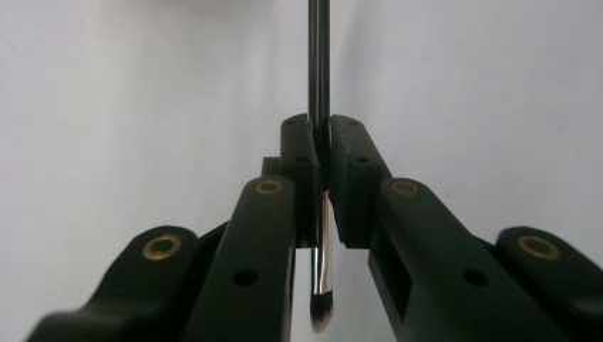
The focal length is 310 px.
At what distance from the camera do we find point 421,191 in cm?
7.9

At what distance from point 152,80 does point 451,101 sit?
0.170 m

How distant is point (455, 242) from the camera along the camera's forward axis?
0.062 meters

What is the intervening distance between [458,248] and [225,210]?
0.132 metres

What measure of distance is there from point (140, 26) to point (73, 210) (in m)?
0.119

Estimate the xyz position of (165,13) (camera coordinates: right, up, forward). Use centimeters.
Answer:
(-8.3, 9.6, 18.8)

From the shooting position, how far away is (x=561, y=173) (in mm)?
147

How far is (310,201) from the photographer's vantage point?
0.089 metres

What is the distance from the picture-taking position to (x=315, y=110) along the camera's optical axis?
0.358 ft

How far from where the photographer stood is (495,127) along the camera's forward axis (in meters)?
0.153

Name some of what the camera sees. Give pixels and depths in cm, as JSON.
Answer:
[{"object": "thin black brush", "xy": [320, 86], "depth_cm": 10.8}]

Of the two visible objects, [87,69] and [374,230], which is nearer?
[374,230]

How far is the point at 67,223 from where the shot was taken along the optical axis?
184mm

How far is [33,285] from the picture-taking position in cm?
18.3

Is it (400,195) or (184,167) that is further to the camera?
(184,167)

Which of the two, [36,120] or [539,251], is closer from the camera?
[539,251]

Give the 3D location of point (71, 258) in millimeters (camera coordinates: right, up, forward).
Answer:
(-136, -52, 181)

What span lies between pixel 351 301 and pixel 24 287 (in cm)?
19.3
